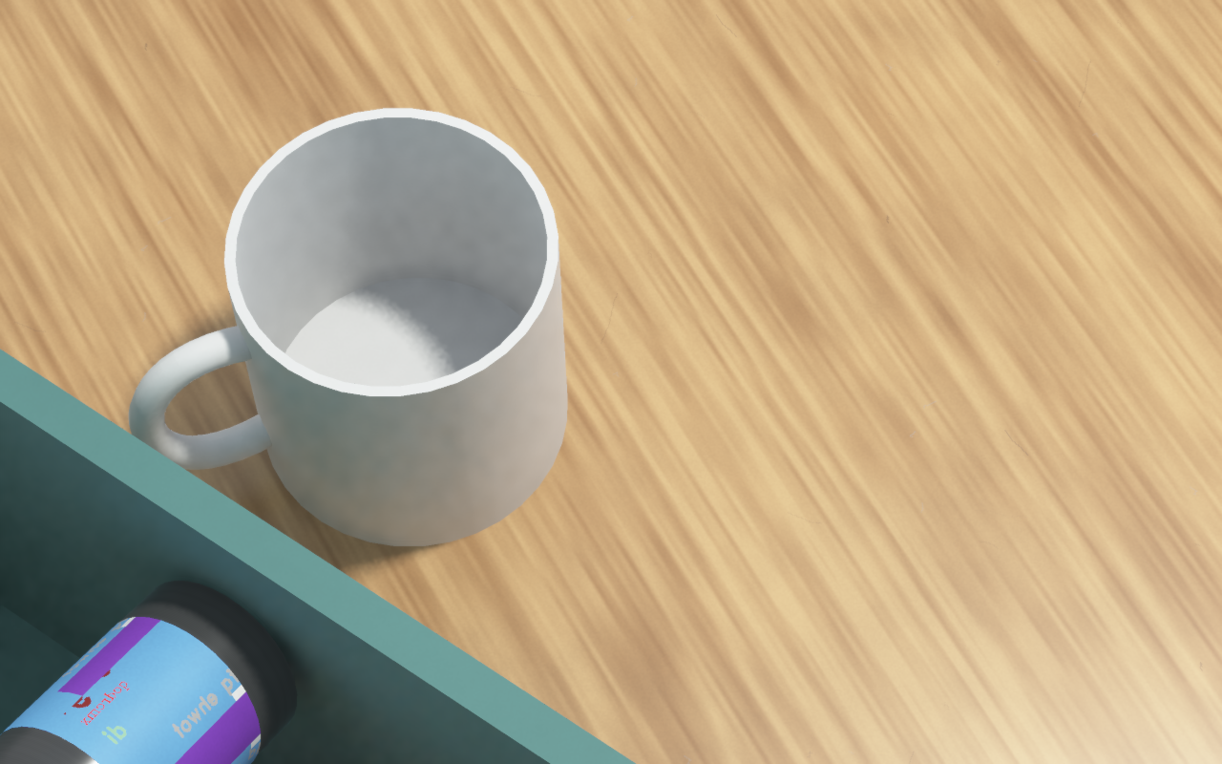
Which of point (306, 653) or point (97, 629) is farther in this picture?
point (97, 629)

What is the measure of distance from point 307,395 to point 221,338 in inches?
1.21

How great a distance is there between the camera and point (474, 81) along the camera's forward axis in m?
1.027

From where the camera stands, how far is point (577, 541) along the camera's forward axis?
951mm

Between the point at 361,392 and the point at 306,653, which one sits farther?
the point at 361,392

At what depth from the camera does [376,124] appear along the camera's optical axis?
0.913m

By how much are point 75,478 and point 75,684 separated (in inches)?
2.17

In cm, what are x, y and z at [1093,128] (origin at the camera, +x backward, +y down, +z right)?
(-101.5, -7.9, 15.0)

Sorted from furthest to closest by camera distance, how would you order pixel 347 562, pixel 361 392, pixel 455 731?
pixel 347 562 > pixel 361 392 > pixel 455 731

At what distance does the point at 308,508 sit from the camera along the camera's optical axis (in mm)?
954

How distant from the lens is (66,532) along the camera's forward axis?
837 mm

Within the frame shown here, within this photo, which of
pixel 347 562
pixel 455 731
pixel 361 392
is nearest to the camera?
pixel 455 731

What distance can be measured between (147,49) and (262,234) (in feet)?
0.463

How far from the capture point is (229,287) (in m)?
0.885

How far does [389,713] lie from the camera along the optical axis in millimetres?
785

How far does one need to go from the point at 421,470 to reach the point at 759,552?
0.107m

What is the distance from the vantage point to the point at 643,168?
1011mm

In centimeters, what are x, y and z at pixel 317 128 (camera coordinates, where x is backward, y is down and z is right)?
(-90.9, -7.0, -8.2)

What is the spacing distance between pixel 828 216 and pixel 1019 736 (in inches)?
7.00

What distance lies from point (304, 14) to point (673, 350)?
0.555 feet

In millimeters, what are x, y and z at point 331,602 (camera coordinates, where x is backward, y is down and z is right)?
(-757, 51, -65)

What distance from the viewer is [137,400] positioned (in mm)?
897

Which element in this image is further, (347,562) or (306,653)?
(347,562)
